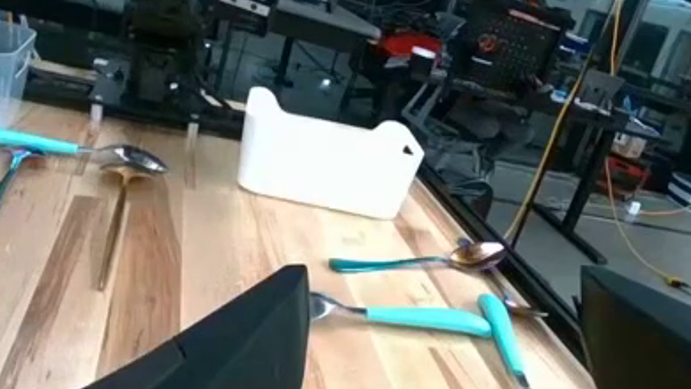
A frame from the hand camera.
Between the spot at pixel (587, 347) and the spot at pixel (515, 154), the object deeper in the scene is the spot at pixel (515, 154).
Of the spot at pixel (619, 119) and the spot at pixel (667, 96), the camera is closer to the spot at pixel (619, 119).
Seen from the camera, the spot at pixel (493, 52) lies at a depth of 2.36 m.
